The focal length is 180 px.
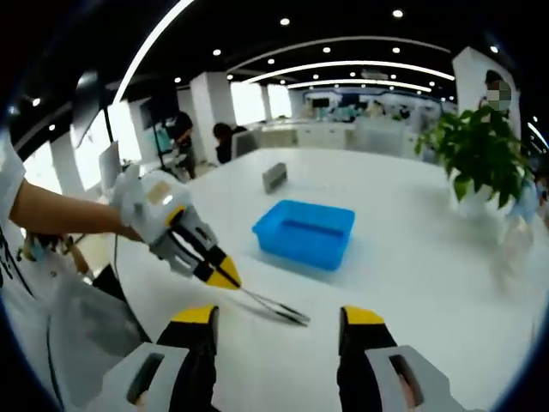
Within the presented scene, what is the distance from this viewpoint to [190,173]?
8.266ft

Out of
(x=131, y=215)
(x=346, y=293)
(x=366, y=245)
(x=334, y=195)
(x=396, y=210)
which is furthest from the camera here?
(x=334, y=195)

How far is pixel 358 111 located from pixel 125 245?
601.8 cm

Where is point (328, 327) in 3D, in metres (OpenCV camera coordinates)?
(0.068, 0.144, 0.207)

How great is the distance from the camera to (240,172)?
835 mm

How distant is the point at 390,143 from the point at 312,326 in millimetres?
1542

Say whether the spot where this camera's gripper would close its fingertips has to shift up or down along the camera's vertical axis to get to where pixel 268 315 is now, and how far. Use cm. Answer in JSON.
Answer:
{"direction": "down", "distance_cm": 7.6}

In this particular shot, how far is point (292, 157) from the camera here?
929 mm

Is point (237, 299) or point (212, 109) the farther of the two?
point (212, 109)

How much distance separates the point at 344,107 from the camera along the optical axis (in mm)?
4520

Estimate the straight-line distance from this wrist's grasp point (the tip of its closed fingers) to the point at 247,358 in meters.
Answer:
0.135

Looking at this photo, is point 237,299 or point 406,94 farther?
point 406,94

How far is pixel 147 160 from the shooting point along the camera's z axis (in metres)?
3.595

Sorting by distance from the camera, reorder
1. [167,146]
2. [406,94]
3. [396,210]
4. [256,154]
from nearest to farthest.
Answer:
1. [396,210]
2. [256,154]
3. [167,146]
4. [406,94]

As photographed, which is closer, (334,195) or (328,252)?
(328,252)

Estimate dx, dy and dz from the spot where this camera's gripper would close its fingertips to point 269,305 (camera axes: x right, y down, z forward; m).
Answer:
(-0.015, 0.067, 0.124)

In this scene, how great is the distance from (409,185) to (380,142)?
99.6 centimetres

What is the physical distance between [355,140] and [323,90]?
16.399 ft

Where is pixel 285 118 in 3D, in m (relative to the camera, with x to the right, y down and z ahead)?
(0.272, -3.295, 5.279)

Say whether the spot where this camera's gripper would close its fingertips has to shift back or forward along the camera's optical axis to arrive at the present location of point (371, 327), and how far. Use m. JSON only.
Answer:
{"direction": "back", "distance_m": 0.057}

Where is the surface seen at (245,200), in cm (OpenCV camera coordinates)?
(-9.7, -5.9, 56.0)

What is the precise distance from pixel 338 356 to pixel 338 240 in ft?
0.731

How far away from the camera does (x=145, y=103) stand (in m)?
1.263

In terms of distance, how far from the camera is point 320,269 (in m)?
0.296

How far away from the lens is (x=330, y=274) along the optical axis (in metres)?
0.284

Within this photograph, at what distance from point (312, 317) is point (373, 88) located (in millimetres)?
6305

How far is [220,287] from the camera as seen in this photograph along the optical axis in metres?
0.225
